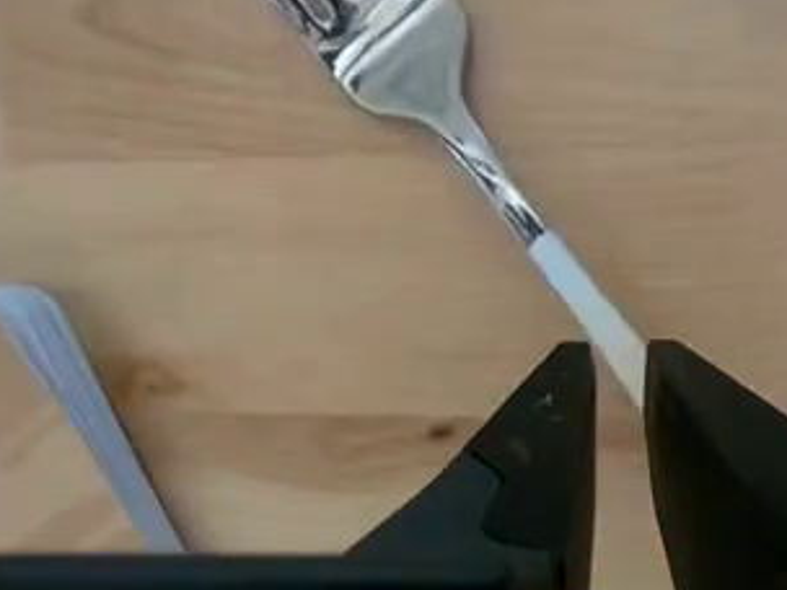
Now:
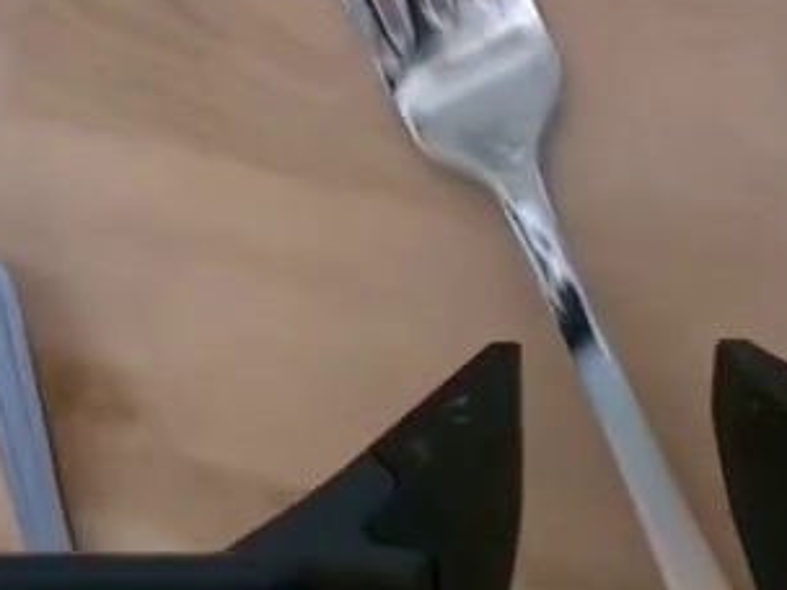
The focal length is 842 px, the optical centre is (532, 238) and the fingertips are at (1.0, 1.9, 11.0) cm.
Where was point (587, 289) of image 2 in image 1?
[530, 199]
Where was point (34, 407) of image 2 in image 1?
[103, 401]
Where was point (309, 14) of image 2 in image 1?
[247, 20]
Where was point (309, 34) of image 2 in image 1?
[251, 37]
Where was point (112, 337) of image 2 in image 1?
[150, 327]
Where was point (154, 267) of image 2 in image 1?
[168, 262]
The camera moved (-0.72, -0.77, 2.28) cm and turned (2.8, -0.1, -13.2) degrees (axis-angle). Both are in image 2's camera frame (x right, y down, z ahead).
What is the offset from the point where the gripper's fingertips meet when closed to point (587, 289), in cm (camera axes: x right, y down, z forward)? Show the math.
Match in image 1: (530, 199)
Lens distortion: small
With the camera's turn undone = (530, 199) rotated by (-2.8, 0.1, 13.2) degrees = (536, 241)
Parallax in x = 536 - 587 = -51 px
Pixels from centre = 536 - 532 = 4 px
Depth = (focal length * move right - pixels from centre * move ahead) / parallax = (842 * (-0.72) - 4 * 2.28) / (-51) = (-606.24 - 9.12) / (-51) = -615.36 / (-51) = 12.1 cm
Right of the camera = (x - centre x) * depth / focal length = (587 - 532) * 12.1 / 842 = 0.8 cm
Down from the camera = (y - centre y) * depth / focal length = (289 - 238) * 12.1 / 842 = 0.7 cm
Offset = (right, down, depth) - fingertips = (0.8, 0.7, 12.1) - (1.0, 1.9, 11.0) = (-0.2, -1.2, 1.1) cm
Would closing now pinch that exact spot? maybe
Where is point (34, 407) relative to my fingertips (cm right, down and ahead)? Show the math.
Match in image 1: (103, 401)
Lens distortion: small
With the camera's turn undone = (103, 401) rotated by (-2.8, 0.1, 13.2) degrees = (71, 340)
Parallax in y = 340 - 407 = -67 px
Pixels from centre = 340 - 238 = 102 px
Depth = (focal length * move down - pixels from centre * move ahead) / parallax = (842 * (-0.77) - 102 * 2.28) / (-67) = (-648.34 - 232.56) / (-67) = -880.9 / (-67) = 13.1 cm
Right of the camera = (x - centre x) * depth / focal length = (34 - 532) * 13.1 / 842 = -7.7 cm
Down from the camera = (y - centre y) * depth / focal length = (407 - 238) * 13.1 / 842 = 2.6 cm
Offset = (right, down, depth) - fingertips = (-7.7, 2.6, 13.1) - (1.0, 1.9, 11.0) = (-8.7, 0.7, 2.1) cm
Would closing now pinch that exact spot? no
